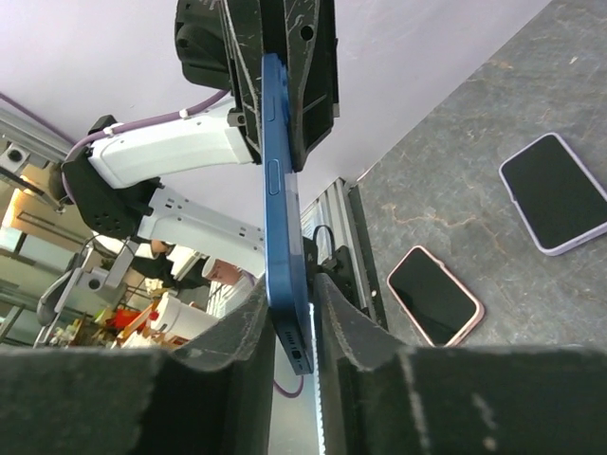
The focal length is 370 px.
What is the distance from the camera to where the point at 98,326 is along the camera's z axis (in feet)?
16.303

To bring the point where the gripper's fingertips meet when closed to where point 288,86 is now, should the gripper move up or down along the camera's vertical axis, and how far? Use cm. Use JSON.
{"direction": "up", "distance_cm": 9.8}

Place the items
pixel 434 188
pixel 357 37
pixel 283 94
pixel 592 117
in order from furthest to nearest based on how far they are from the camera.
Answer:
pixel 357 37 → pixel 434 188 → pixel 592 117 → pixel 283 94

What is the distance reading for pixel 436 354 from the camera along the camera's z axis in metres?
0.035

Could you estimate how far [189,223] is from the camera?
0.485 m

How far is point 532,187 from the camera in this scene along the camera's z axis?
1.392 feet

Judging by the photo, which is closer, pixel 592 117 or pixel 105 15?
pixel 592 117

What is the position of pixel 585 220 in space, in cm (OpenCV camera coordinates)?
(27.8, -0.8, 36.0)

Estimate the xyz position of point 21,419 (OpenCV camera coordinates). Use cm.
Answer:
(-2.4, 1.6, 3.1)

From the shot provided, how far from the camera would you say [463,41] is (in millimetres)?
659

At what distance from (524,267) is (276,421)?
450 mm

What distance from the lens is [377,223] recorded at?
653 millimetres

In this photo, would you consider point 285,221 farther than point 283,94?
No

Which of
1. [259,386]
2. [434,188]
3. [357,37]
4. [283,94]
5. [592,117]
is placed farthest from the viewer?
[357,37]

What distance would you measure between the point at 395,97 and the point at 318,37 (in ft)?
1.818

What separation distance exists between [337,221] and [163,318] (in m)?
0.477

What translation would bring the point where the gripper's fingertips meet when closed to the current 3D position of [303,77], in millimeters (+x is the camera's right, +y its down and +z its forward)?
(3, -106, 59)

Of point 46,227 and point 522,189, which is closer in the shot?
point 522,189

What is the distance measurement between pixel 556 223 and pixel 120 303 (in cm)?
580.7

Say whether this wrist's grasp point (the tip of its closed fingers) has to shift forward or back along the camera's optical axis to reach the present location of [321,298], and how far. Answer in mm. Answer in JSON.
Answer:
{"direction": "back", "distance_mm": 36}

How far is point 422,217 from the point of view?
567 mm

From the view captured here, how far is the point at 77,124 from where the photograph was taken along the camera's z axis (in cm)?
73.6

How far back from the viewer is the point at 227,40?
0.780ft

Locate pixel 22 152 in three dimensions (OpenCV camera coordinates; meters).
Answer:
(-0.548, -0.150, 0.721)

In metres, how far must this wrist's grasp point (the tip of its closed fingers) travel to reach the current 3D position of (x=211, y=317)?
0.876

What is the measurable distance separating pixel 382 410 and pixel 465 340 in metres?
0.418

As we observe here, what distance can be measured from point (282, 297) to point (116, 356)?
0.076 m
